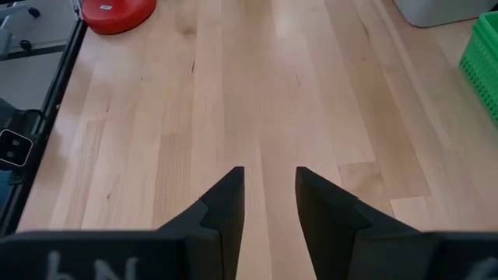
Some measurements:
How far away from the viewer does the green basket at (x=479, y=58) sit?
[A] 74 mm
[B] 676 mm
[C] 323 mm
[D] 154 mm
[C]
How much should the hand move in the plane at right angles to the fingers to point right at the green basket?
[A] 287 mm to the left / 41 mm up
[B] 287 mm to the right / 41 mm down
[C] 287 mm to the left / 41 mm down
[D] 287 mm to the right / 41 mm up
[D]
